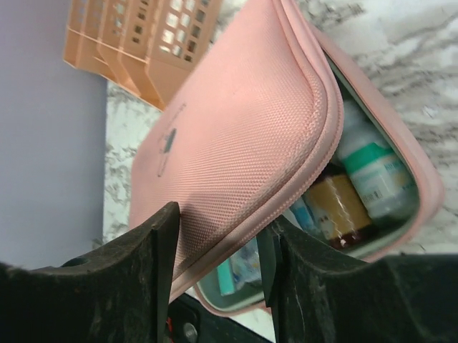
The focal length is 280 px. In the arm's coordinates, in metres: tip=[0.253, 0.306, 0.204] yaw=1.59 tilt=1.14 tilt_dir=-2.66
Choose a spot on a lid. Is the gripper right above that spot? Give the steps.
Lid: at (248, 131)
Spot straight below the gripper: (217, 207)
Offset right in the image ≈ 0.025 m
Offset up in the image ≈ 0.036 m
Image right, in the arm's axes = (cos(yaw), sin(yaw)) = (cos(1.59), sin(1.59)) = (-0.019, 1.000)
Image up, in the arm's axes = (-sin(yaw), cos(yaw)) = (-1.000, -0.019)
Move = offset right × image right + offset up × image up = 0.025 × (-0.019, 1.000) + 0.036 × (-1.000, -0.019) = (-0.036, 0.024) m
Goal = tip + move = (0.253, 0.306) + (-0.036, 0.024) = (0.217, 0.330) m
Distance to move = √((-0.036)² + 0.024²) = 0.043 m
Lined up (within 0.02 m)? 0.043 ≥ 0.02, so no
